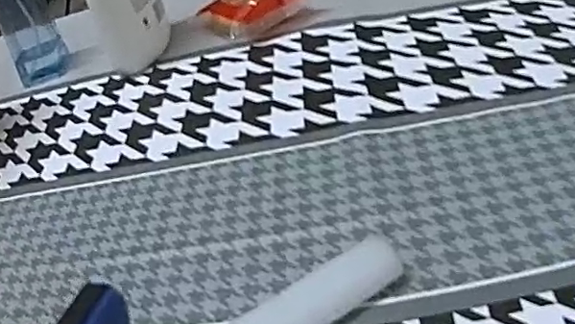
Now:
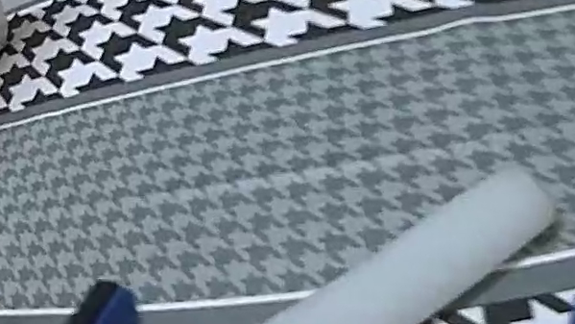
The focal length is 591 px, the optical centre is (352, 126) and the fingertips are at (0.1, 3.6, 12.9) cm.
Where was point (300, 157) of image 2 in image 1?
[230, 231]
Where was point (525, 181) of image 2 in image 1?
[383, 247]
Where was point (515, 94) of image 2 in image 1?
[387, 187]
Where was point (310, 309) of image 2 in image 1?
out of view
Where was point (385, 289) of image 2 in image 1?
[280, 319]
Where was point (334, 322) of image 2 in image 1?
out of view
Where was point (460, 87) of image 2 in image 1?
[348, 182]
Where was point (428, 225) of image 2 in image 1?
[311, 277]
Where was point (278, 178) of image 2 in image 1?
[213, 246]
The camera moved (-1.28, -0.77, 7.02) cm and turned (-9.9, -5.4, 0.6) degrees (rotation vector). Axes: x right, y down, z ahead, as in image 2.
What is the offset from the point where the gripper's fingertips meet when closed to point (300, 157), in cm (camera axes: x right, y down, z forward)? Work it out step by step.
In image 1: (230, 231)
Lens distortion: too large to triangulate
Depth by eye ≈ 18.8 cm
Right of the camera = (x − centre x) × depth ÷ focal length = (300 − 352) × 18.8 ÷ 591 = -1.7 cm
Down from the camera = (y − centre y) × depth ÷ focal length = (157 − 126) × 18.8 ÷ 591 = 1.0 cm
From the fingertips = (right, down, depth) − fingertips = (-1.7, 1.0, 18.8) − (0.1, 3.6, 12.9) = (-1.8, -2.6, 5.9) cm
Between the fingers? no
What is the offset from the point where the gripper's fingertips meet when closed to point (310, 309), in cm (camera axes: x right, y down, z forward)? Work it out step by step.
In image 1: out of view, so can't triangulate
Depth by eye ≈ 13.6 cm
Right of the camera ≈ -1.0 cm
Down from the camera ≈ 4.4 cm
From the fingertips = (right, down, depth) − fingertips = (-1.0, 4.4, 13.6) − (0.1, 3.6, 12.9) = (-1.1, 0.8, 0.7) cm
Between the fingers? yes
